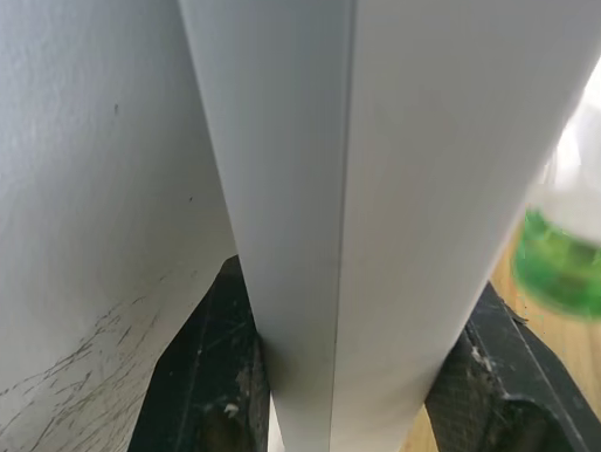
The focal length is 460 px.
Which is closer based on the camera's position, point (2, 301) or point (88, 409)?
point (2, 301)

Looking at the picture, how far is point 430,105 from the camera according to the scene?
4.1cm

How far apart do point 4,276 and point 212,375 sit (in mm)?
31

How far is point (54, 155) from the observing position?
0.201 ft

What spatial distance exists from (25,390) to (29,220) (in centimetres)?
2.9

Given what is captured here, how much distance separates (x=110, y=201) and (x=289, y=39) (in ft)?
0.15

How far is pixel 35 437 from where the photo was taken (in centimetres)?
7.8

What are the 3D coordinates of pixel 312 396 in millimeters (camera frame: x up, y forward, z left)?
(-27, 74, -2)

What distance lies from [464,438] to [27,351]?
0.07 meters

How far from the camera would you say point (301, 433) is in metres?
0.09

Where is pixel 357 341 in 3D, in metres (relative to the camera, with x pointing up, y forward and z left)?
(-0.015, 0.061, -0.008)

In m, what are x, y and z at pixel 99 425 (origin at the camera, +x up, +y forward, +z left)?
(-0.040, 0.092, 0.040)

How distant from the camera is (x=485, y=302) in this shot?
0.226ft

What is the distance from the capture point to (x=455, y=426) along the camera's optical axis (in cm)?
6.7

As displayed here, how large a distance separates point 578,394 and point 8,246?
7.7cm

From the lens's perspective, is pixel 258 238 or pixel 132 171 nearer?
pixel 258 238

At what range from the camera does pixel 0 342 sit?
0.212 ft

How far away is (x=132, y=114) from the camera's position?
0.07 meters

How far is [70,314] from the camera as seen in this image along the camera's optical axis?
73mm

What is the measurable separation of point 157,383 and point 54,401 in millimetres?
29

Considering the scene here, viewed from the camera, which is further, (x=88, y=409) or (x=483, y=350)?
(x=88, y=409)
